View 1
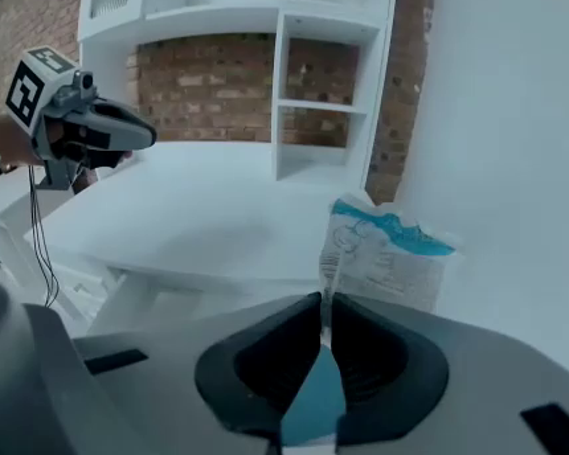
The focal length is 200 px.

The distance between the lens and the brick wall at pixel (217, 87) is seven hundred seventeen millimetres.
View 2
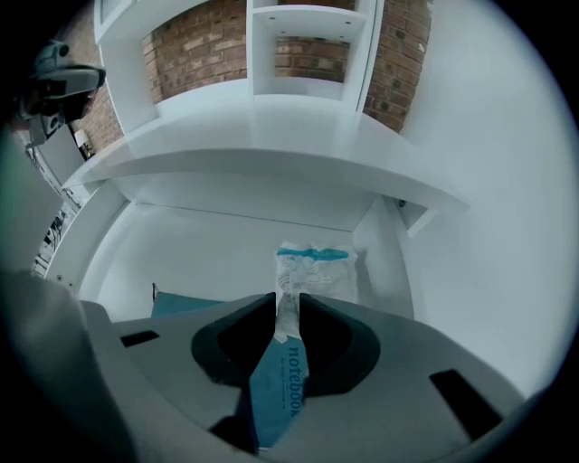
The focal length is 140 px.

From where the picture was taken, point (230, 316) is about fifty-nine millimetres away.
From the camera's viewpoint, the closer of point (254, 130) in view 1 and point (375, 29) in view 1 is point (375, 29) in view 1.
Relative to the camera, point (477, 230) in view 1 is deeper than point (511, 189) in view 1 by one hundred twenty-one millimetres.
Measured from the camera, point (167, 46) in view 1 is six hundred fifteen millimetres away.
